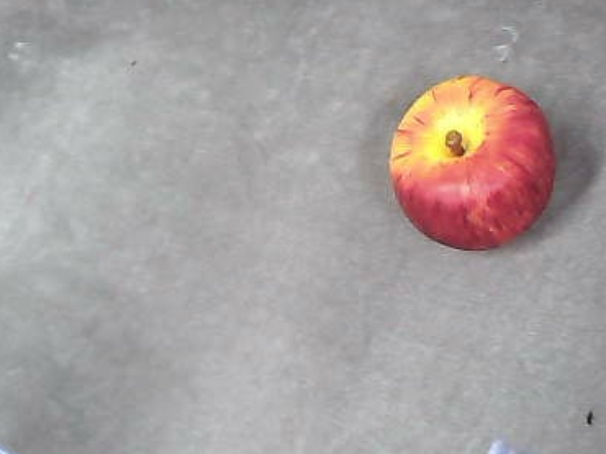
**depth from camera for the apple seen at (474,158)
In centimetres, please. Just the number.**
31

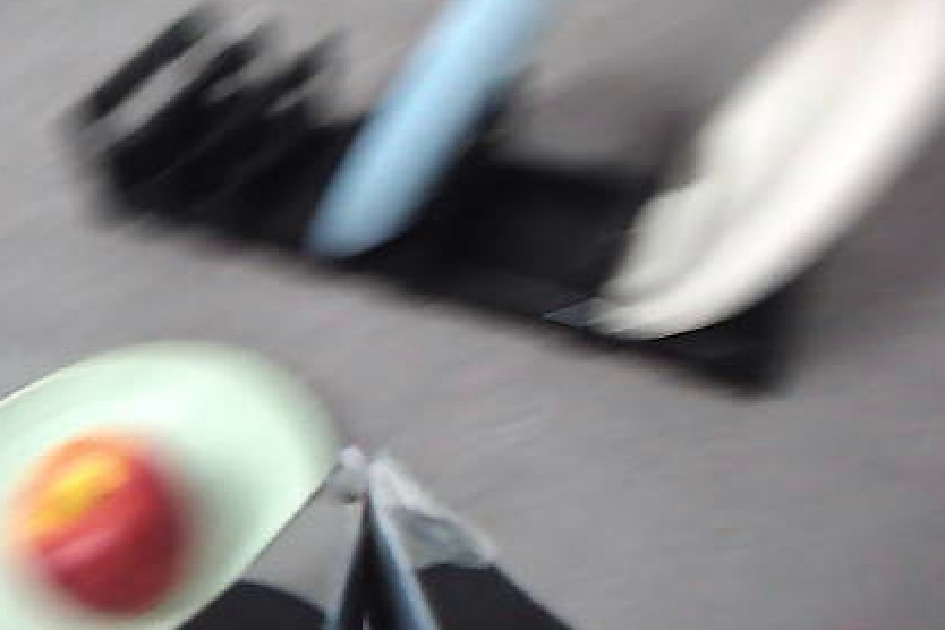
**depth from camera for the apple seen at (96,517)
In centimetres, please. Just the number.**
39

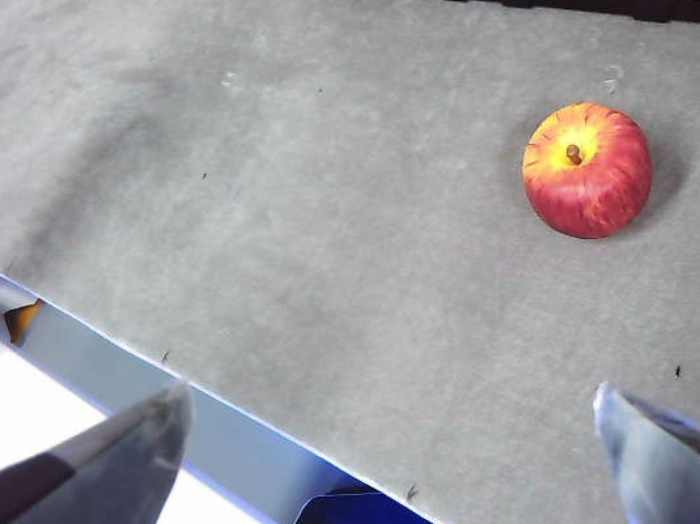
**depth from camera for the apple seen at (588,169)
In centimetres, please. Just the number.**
31

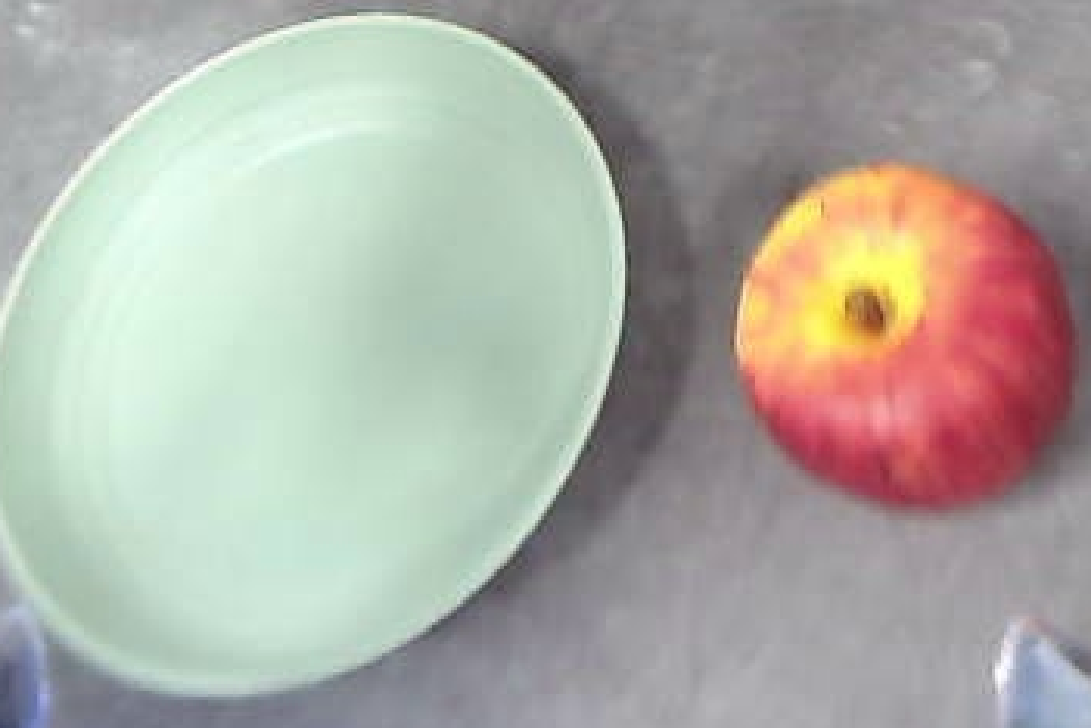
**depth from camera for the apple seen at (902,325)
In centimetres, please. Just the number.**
29

